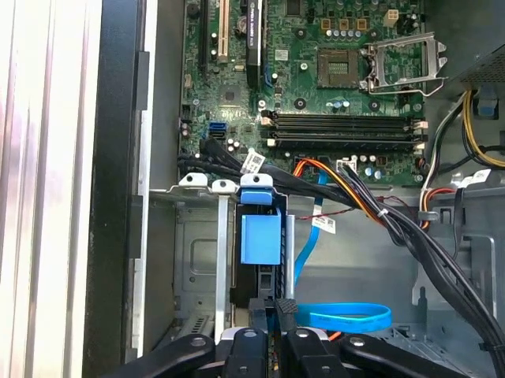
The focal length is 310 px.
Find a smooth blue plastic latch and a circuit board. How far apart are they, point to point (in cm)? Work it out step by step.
Smooth blue plastic latch: pixel (260, 248), depth: about 16.7 cm
Circuit board: pixel (305, 33), depth: about 32.1 cm
Difference across the image: about 20.2 cm
Depth difference = 32.1 - 16.7 = 15.4 cm
Total distance = sqrt(difference across the image^2 + depth difference^2) = sqrt(20.2^2 + 15.4^2) = 25.4 cm
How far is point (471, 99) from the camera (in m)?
0.299
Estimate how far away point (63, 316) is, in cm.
32.1
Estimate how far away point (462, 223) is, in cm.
24.8
